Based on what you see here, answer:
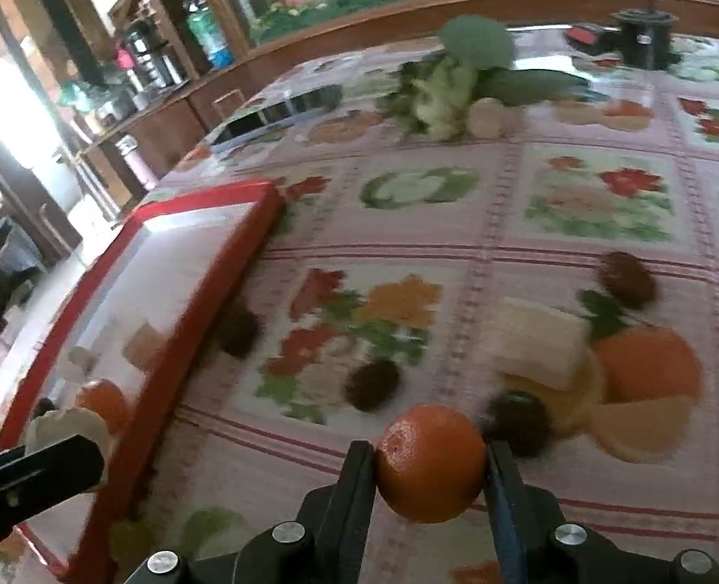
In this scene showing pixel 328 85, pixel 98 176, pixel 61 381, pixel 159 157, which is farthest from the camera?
pixel 98 176

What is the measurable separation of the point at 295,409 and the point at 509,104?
11.66 inches

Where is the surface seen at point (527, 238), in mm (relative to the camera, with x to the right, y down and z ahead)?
(87, -30, 212)

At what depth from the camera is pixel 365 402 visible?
182 millimetres

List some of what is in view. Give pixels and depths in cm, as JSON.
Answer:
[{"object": "small black pot", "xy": [642, 38], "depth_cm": 30.1}, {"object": "pale block", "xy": [541, 336], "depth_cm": 14.5}, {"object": "dark fruit", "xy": [513, 420], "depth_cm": 13.4}]

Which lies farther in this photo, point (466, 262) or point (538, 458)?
point (466, 262)

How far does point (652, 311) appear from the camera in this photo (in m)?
0.156

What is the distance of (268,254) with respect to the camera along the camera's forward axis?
290 mm

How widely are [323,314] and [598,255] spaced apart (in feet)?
0.482

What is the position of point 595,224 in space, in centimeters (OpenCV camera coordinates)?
(12.5, -4.0, 20.2)

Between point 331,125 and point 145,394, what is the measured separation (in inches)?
12.71

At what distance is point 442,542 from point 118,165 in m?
2.215

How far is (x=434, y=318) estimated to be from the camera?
0.653ft

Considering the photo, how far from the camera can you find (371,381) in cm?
18.8

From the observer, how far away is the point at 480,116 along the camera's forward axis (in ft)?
0.932

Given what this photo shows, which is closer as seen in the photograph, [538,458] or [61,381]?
[538,458]

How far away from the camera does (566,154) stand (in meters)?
0.252

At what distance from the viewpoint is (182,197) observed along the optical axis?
35.7 cm
